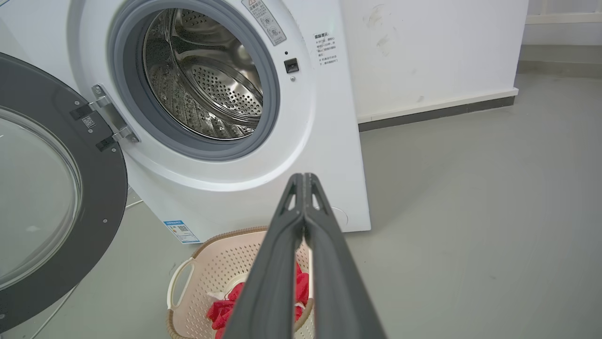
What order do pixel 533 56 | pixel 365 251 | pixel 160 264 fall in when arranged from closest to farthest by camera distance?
pixel 365 251 → pixel 160 264 → pixel 533 56

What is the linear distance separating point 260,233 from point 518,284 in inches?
22.43

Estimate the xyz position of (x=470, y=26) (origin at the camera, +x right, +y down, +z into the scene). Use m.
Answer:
(0.620, -0.506, 0.809)

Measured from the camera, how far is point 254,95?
0.843 metres

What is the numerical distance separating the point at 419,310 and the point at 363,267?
14.8 centimetres

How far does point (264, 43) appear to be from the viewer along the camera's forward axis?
1.305 ft

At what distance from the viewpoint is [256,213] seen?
62.6cm

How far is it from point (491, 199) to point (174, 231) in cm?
94.3

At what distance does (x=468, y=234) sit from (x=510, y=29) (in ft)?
2.563

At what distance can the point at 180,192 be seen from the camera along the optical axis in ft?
2.010

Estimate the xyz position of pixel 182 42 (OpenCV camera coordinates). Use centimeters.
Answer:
(-38.9, -41.5, 76.8)

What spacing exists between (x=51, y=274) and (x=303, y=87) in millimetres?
581

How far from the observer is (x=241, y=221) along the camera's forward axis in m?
0.655

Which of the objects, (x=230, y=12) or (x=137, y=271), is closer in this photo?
(x=230, y=12)

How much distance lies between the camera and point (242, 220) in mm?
650

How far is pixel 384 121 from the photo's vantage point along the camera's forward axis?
41.49 inches

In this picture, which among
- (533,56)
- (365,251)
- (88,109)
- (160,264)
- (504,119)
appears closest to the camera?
(88,109)

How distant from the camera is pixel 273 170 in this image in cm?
54.8

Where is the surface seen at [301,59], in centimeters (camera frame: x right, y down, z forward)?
(0.4, -18.5, 39.8)

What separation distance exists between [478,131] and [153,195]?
44.86 inches

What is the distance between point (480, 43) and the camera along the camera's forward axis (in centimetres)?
83.6

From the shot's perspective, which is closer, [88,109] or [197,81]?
[88,109]

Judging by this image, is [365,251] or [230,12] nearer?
[230,12]
